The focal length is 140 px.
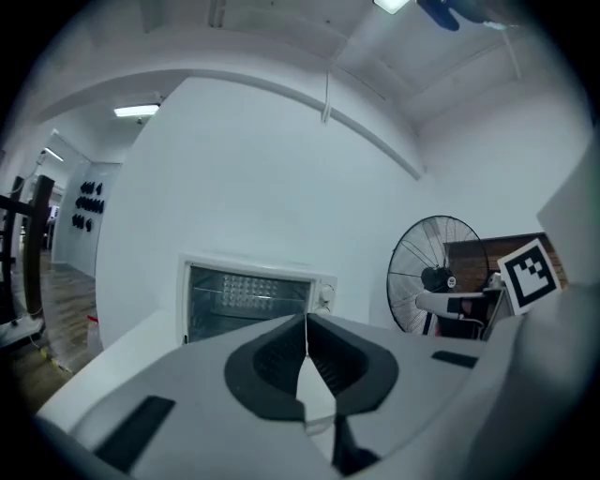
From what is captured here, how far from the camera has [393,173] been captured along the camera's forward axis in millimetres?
1039

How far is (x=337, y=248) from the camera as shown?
2.397 ft

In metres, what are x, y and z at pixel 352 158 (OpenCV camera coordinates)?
(0.347, -0.581, 0.849)

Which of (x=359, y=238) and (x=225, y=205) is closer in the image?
(x=225, y=205)

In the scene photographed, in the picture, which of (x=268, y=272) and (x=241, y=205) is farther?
(x=241, y=205)

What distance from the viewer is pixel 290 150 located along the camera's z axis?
2.202 ft

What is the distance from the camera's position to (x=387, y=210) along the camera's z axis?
0.94m

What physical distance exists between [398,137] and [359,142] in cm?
70.0

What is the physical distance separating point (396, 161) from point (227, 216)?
149.0cm

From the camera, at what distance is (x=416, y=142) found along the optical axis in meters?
1.30

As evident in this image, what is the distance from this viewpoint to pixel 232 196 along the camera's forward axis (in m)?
0.55

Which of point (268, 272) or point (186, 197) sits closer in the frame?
point (268, 272)

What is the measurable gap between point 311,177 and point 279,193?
20.7cm

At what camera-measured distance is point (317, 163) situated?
729mm

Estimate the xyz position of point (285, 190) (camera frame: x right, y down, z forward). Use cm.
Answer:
(-7.8, -25.3, 64.5)

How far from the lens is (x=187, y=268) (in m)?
0.27

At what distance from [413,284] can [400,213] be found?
0.62 m

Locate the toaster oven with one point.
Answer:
[246, 303]
